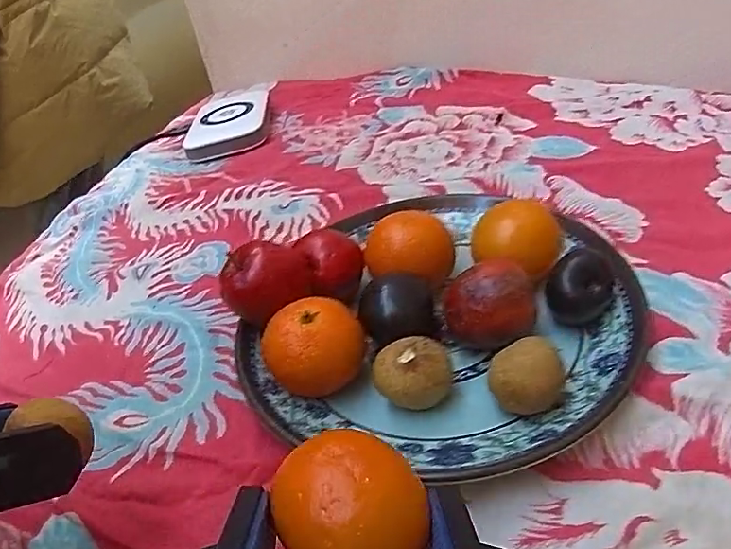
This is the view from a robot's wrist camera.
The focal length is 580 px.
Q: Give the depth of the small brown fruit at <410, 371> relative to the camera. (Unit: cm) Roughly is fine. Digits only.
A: 18
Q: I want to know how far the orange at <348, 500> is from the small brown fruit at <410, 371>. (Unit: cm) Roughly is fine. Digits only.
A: 8
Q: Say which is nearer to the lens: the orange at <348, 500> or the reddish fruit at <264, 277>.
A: orange
